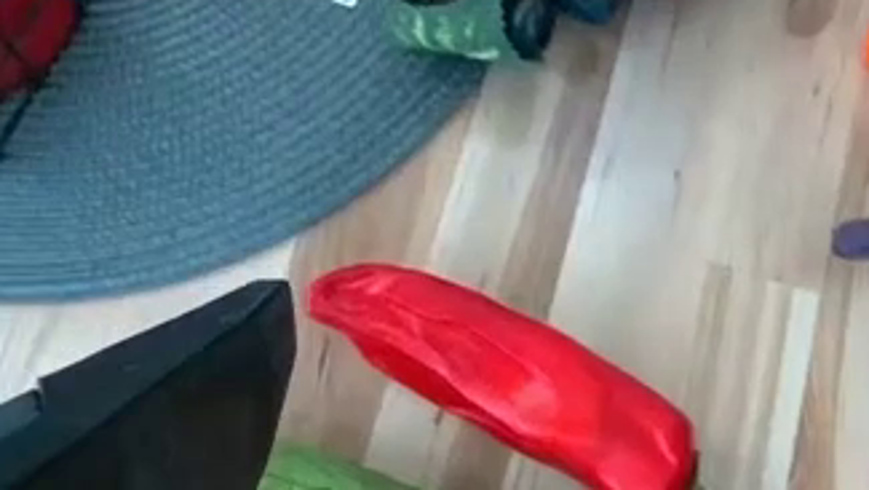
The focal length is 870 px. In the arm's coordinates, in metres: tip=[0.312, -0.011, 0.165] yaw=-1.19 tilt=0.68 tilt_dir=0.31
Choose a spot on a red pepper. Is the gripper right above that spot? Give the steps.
Red pepper: pixel (504, 389)
Where the gripper would land: (561, 411)
Error right in the image ≈ -0.017 m
Error up in the image ≈ 0.006 m
Image right, in the arm's axes = (cos(yaw), sin(yaw)) = (cos(-1.19), sin(-1.19)) = (0.372, -0.928)
Image up, in the arm's axes = (-sin(yaw), cos(yaw)) = (0.928, 0.372)
Move = error right × image right + error up × image up = -0.017 × (0.372, -0.928) + 0.006 × (0.928, 0.372) = (-0.001, 0.018) m
Goal = tip + move = (0.312, -0.011) + (-0.001, 0.018) = (0.311, 0.007) m
Distance to move = √((-0.001)² + 0.018²) = 0.018 m
Lined up (within 0.02 m)? 0.018 < 0.02, so yes
